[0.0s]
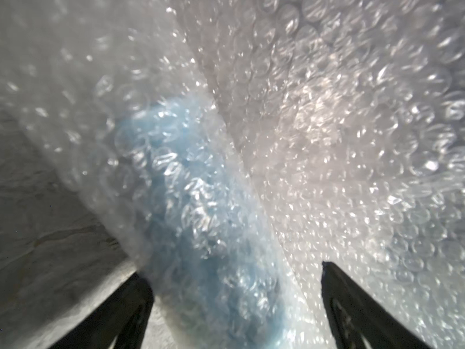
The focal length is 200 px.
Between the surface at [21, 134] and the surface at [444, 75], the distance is 17 centimetres.
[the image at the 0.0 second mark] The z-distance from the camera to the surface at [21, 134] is 9 centimetres.
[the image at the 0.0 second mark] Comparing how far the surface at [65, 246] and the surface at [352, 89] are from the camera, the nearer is the surface at [352, 89].
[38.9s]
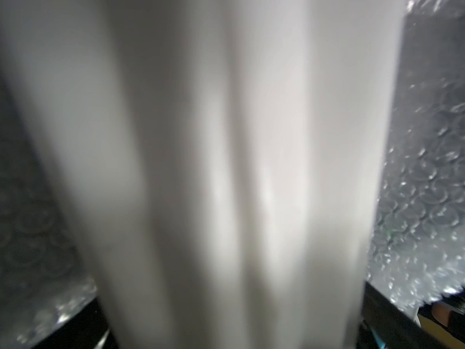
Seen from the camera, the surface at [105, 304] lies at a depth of 7 centimetres.
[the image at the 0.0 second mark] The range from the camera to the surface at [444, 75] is 6 centimetres.
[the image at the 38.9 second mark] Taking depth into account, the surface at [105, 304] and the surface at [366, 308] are 9 centimetres apart.
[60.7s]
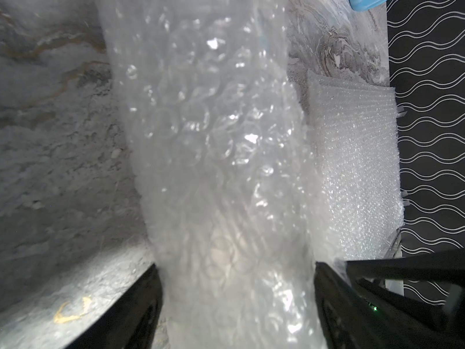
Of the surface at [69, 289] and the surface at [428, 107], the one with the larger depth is the surface at [428, 107].
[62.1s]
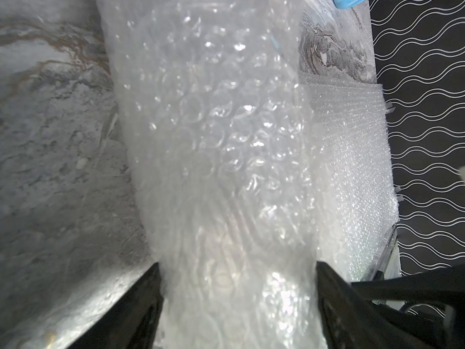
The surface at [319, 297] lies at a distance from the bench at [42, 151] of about 14 centimetres.
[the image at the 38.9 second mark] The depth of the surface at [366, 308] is 7 centimetres.
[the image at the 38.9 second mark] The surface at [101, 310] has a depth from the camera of 7 centimetres.
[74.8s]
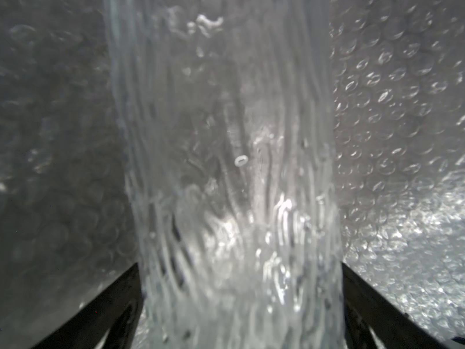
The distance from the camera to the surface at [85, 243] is 10 centimetres.
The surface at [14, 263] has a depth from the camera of 9 centimetres.
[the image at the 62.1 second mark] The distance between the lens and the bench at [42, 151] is 9 centimetres.
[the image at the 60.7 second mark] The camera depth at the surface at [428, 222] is 50 centimetres.
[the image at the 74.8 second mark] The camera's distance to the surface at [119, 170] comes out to 9 centimetres.
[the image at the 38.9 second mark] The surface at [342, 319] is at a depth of 7 centimetres.
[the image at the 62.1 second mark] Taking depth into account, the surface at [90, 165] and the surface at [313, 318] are 13 centimetres apart.
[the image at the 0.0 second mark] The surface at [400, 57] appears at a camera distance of 6 centimetres.
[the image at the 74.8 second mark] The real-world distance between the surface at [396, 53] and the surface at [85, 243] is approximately 16 centimetres.
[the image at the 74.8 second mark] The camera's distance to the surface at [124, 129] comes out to 9 centimetres.
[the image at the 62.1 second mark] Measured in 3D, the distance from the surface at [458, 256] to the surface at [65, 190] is 76 centimetres.
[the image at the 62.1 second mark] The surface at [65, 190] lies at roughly 10 centimetres from the camera.
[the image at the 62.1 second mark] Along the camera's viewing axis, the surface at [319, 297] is 9 centimetres out.
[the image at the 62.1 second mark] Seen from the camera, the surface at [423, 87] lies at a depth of 44 centimetres.
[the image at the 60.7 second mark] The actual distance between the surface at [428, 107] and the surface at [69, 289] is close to 70 centimetres.
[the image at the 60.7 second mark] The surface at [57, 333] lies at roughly 10 centimetres from the camera.
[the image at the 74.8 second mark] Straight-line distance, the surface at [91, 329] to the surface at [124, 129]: 7 centimetres.
